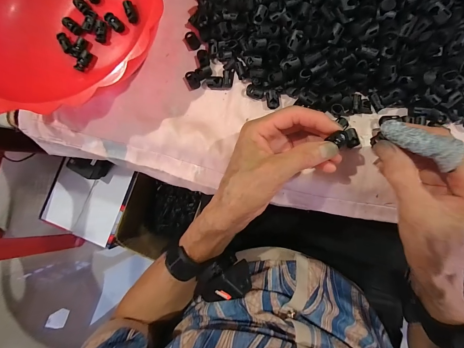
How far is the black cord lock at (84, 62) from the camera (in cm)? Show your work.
Edge pixels: (89, 51), (79, 71)
Physical size ≈ 2.9 cm
Size in pixels = √((89 - 79)² + (71 - 51)²) = 22 px
Focal length ≈ 240 px
Depth = focal length · physical size / size in pixels = 240 · 2.9 / 22 = 31.6 cm
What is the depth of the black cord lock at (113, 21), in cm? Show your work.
Edge pixels: (105, 14), (123, 32)
Physical size ≈ 3.3 cm
Size in pixels = √((123 - 105)² + (32 - 14)²) = 25 px
Depth = focal length · physical size / size in pixels = 240 · 3.3 / 25 = 31.7 cm
